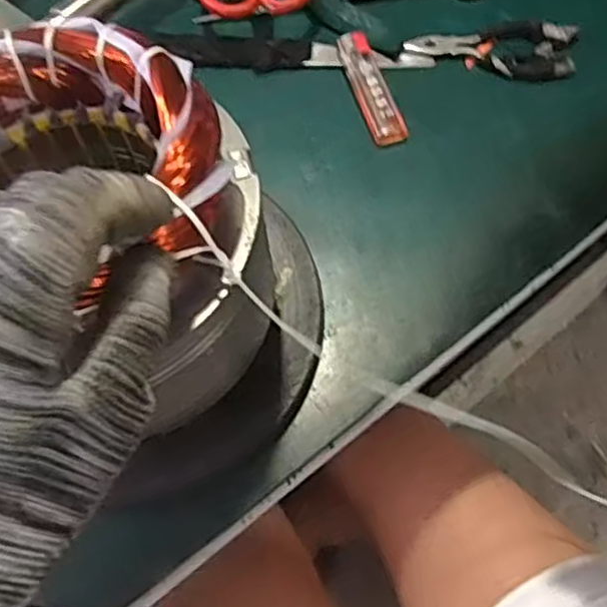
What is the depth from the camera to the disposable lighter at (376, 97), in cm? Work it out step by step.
Edge pixels: (347, 33), (395, 145)
Actual size across the line of sight ~ 8.3 cm
Apparent size = sqrt((395 - 347)**2 + (145 - 33)**2) = 122 px
Focal length ~ 700 px
Depth = focal length * actual size / apparent size = 700 * 8.3 / 122 = 47.6 cm
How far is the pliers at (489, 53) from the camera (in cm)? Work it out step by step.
Edge pixels: (401, 52), (571, 52)
Actual size across the line of sight ~ 12.0 cm
Apparent size = 571 - 401 = 170 px
Depth = focal length * actual size / apparent size = 700 * 12.0 / 170 = 49.4 cm
